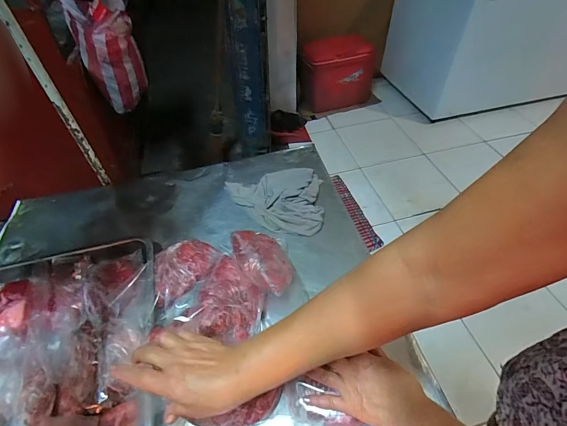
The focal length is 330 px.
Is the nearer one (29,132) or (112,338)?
(112,338)

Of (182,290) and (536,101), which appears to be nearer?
(182,290)

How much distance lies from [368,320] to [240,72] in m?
1.266

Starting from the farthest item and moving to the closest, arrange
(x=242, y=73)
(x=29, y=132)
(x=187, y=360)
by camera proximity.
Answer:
(x=242, y=73) > (x=29, y=132) > (x=187, y=360)

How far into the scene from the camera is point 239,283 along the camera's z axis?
1.817 ft

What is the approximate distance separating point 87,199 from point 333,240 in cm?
59.5

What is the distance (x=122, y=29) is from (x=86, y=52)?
16.4 cm

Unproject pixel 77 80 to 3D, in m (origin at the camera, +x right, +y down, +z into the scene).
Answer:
(-0.767, -0.494, 1.188)

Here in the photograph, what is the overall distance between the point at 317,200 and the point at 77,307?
0.503m

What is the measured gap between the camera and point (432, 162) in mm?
1778

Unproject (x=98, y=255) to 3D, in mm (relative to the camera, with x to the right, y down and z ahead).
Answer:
(-359, 81, 633)

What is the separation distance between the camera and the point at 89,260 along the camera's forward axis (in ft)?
2.048

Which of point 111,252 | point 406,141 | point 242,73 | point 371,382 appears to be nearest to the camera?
point 371,382

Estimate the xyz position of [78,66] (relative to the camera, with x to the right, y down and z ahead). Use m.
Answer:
(-0.752, -0.535, 1.167)

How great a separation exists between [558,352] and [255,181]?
1.999 ft

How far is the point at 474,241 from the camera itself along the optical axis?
0.889 ft

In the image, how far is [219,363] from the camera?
38.8 centimetres

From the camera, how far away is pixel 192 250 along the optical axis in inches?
24.45

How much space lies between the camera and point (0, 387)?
18.62 inches

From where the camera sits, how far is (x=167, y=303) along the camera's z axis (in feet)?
1.890

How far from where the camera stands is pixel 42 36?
1019 mm

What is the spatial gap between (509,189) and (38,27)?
1.319 metres
